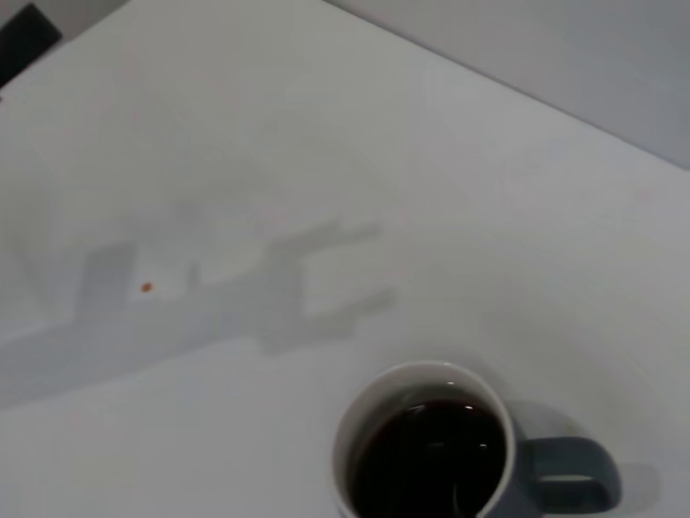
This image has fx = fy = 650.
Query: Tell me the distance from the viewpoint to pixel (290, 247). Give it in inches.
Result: Approximately 18.8 inches
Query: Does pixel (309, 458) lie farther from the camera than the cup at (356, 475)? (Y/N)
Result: Y
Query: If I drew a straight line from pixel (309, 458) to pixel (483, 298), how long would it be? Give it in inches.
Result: Approximately 5.6 inches
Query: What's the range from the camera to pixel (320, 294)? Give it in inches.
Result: Approximately 17.5 inches
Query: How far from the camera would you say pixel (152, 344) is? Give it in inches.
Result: Approximately 18.2 inches
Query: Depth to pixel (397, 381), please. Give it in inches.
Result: Approximately 11.8 inches
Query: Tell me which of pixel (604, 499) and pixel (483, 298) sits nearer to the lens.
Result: Pixel (604, 499)
